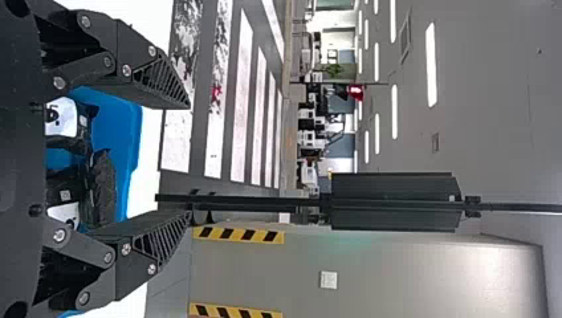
### What depth would a depth sensor at the camera report for the point at <247, 142> in m? Number only.
4.07

### Tell me which of the point at <497, 244> and the point at <65, 155> sits nearer to the lens.
point at <65, 155>

### The point at <253, 195> or the point at <314, 203>, farther from camera?
point at <253, 195>

### Would you say the point at <252, 149> or the point at <345, 264> is farther from the camera?
point at <252, 149>

